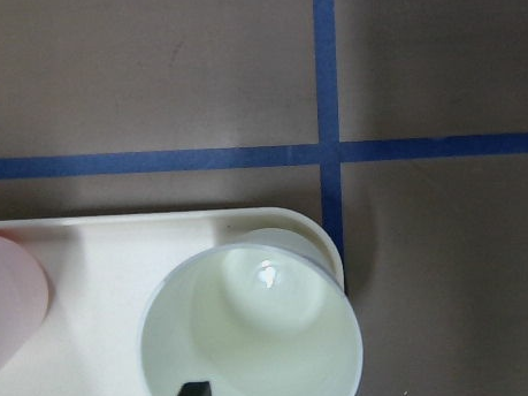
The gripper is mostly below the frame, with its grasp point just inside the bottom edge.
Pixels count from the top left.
Q: What about the cup at column 252, row 318, within 5cm of the jaw tips? (Y/N)
A: N
